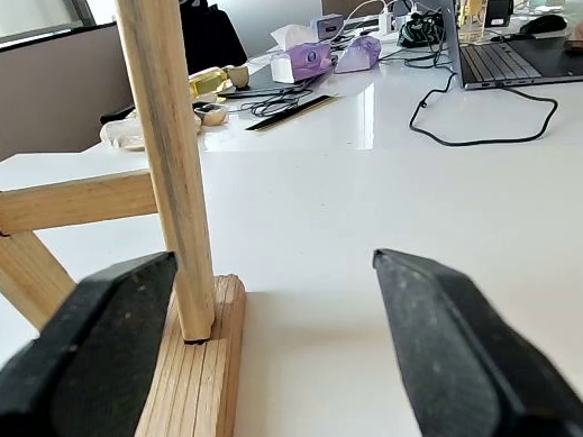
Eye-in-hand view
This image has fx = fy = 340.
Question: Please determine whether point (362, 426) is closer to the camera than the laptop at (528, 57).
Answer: Yes.

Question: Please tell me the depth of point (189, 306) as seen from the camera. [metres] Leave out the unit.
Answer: 0.196

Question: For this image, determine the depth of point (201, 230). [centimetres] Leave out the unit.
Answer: 17.8

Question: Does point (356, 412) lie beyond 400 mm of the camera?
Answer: No.

